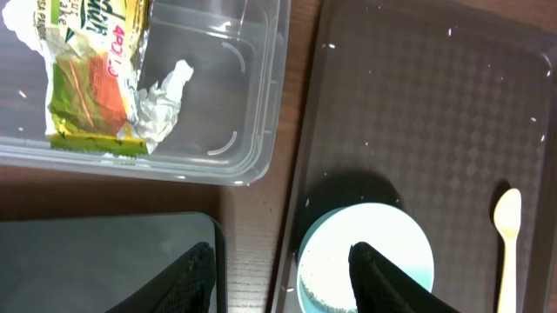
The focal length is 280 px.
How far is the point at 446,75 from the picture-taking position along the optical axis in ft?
0.975

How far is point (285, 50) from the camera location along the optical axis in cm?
26.6

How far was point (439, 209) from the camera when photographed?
295mm

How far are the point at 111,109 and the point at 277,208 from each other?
156 mm

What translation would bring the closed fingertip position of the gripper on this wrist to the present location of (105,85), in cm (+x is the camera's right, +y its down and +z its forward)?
(-10.7, -7.8, 7.8)

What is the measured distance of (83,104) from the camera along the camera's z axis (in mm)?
166

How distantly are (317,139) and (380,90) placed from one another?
0.274ft

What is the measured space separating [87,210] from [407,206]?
11.73 inches

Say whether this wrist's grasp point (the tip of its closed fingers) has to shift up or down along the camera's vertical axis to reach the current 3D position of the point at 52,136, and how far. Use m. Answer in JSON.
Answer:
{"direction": "up", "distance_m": 0.045}

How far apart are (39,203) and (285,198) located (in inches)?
8.10

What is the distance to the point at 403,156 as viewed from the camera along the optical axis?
28.8 centimetres

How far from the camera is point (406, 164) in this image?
288 mm

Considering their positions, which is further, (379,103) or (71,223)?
(379,103)

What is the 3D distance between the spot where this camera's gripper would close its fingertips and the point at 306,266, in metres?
0.172

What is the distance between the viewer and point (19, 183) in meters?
0.227

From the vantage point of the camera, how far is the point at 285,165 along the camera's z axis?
0.266m

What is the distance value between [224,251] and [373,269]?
0.204 metres

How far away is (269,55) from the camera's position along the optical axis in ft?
0.860

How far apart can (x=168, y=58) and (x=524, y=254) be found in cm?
42.5

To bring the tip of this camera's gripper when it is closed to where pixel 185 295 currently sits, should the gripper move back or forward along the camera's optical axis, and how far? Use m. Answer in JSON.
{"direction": "back", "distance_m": 0.025}

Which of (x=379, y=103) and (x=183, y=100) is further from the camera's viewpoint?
(x=379, y=103)

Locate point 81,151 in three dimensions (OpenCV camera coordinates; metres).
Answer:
(-0.116, -0.003, 0.164)

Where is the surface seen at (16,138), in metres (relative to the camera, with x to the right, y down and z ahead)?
(-0.213, -0.015, 0.226)

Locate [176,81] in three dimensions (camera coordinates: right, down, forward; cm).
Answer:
(-8.1, -5.9, 22.1)

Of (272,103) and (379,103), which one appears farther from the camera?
(379,103)
